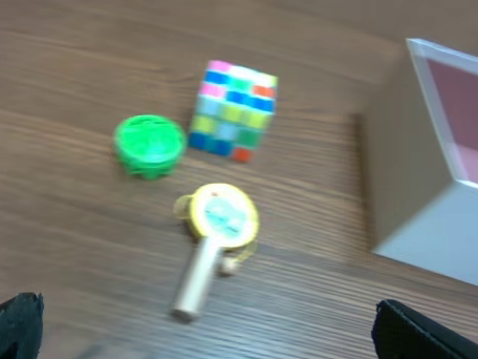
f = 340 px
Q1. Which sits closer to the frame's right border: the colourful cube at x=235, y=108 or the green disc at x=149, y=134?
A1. the colourful cube

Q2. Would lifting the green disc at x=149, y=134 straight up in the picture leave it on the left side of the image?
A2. yes

